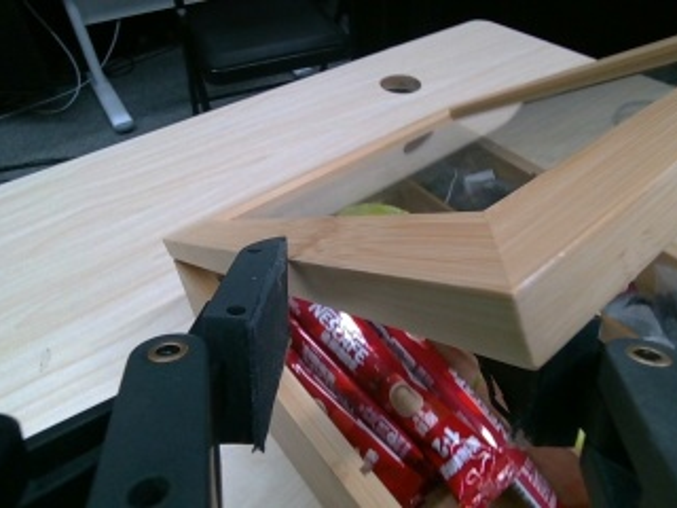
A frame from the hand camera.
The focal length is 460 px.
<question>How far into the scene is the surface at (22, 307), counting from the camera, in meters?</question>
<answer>0.321 m</answer>
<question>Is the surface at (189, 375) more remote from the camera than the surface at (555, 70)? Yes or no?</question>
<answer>no</answer>
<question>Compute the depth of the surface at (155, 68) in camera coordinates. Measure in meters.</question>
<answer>2.003 m</answer>
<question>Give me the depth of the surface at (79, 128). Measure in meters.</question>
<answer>1.661 m</answer>
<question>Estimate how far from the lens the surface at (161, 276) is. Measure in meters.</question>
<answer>0.340 m</answer>
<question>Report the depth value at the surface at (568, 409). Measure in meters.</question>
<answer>0.078 m</answer>
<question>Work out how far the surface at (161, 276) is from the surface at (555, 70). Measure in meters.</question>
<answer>0.527 m</answer>
